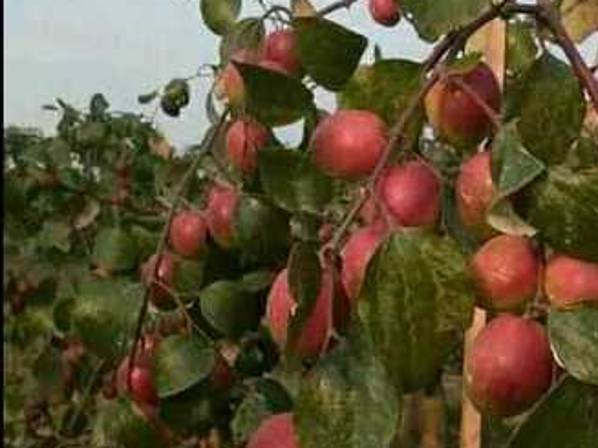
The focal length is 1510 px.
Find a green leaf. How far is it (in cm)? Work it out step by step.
Location: (416, 304)
Edges: (410, 390), (421, 231)
Size in pixels = √((421 − 410)² + (390 − 231)²) = 159 px
Actual size ≈ 5.9 cm
Depth = focal length × actual size ÷ size in pixels = 1510 × 5.9 ÷ 159 = 56.0 cm
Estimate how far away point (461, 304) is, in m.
0.557
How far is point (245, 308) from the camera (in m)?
0.816
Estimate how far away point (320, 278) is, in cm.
56.5
